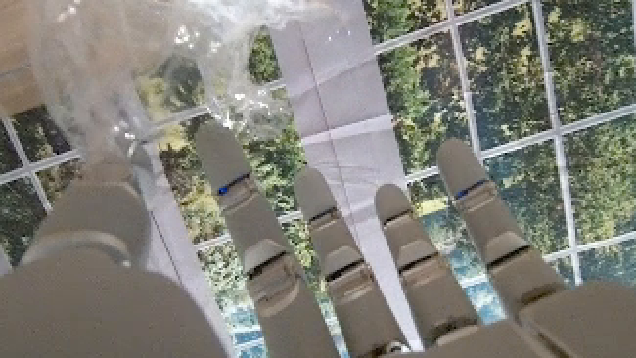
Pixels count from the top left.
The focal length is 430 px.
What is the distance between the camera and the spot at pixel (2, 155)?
74.7 cm.
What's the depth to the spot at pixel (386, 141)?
73.7 cm.
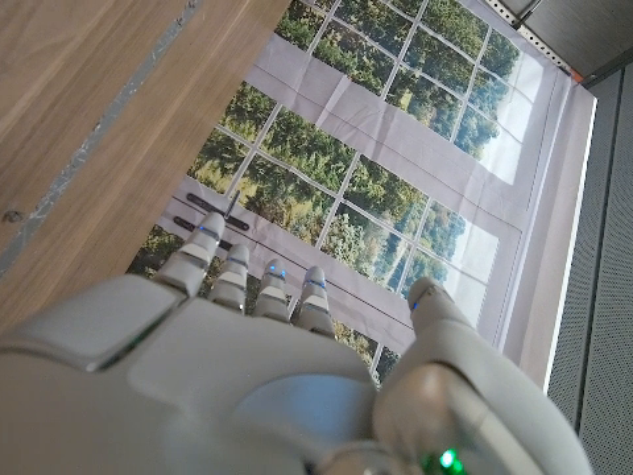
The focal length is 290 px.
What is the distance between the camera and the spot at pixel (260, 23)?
57.0 cm.
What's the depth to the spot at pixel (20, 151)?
21.6 cm.
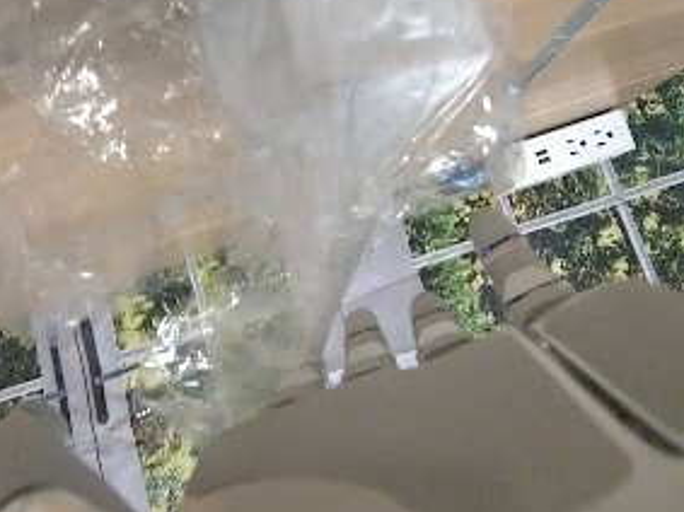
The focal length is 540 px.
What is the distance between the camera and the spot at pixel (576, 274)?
67.4 cm.
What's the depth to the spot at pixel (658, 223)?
67.7 cm.
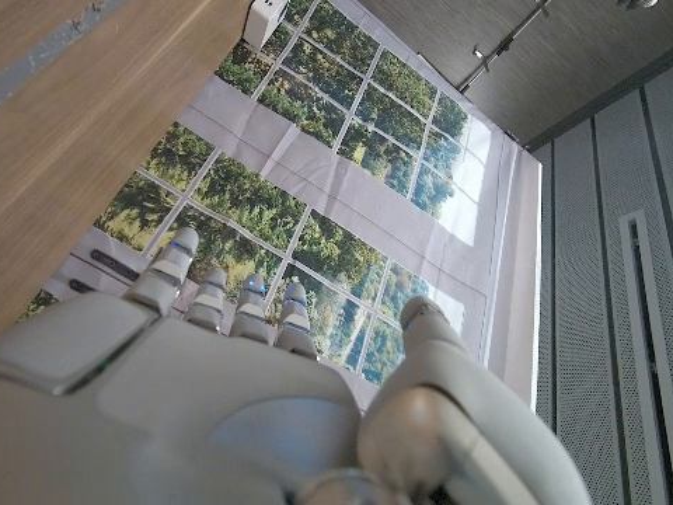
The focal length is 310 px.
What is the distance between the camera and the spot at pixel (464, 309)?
71.3 cm.
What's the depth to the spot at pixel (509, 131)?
212.2 cm.
